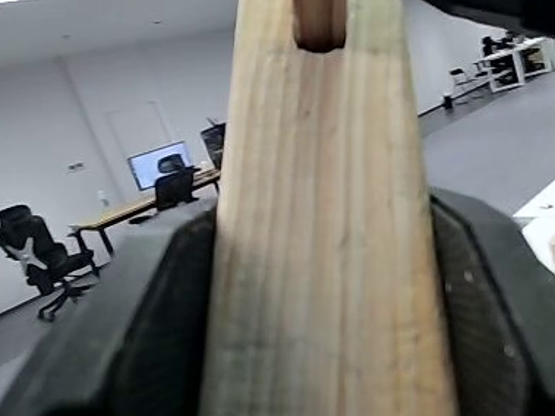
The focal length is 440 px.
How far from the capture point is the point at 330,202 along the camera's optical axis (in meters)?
0.081

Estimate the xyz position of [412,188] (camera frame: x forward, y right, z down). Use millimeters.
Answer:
(81, 25, -4)

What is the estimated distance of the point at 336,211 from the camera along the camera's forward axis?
8.0 cm

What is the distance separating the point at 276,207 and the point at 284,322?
0.82 inches

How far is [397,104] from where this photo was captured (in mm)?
88

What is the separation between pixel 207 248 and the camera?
78 millimetres

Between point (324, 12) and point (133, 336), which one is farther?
point (324, 12)

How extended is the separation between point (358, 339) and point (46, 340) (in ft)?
0.145

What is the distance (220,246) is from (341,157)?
1.12 inches

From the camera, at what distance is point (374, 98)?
0.089 meters

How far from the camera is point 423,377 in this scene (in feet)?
0.223

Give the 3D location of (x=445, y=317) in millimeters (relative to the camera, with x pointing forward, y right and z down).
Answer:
(73, 28, 18)

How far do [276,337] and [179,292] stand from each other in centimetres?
1.7

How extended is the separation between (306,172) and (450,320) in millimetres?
36

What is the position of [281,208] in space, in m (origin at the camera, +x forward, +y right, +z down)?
(0.081, 0.001, 0.000)

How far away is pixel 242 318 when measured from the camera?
74mm

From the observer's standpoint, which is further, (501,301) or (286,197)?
(286,197)

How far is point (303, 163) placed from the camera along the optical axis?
85 mm

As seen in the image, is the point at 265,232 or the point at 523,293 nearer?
the point at 523,293

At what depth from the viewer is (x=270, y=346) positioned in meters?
0.072
